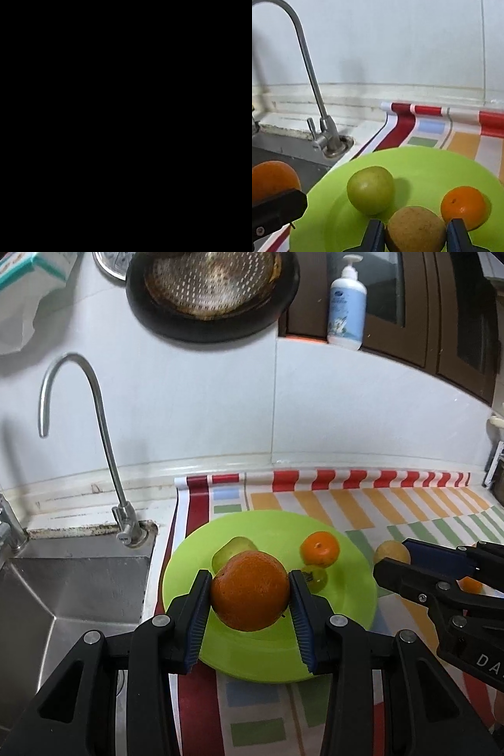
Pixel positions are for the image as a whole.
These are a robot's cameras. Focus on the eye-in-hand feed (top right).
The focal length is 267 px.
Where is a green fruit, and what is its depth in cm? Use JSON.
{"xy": [370, 189], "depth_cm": 25.3}
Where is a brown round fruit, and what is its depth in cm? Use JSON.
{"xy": [415, 234], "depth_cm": 11.0}
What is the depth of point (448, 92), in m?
0.388
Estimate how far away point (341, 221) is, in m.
0.268
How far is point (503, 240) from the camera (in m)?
0.216
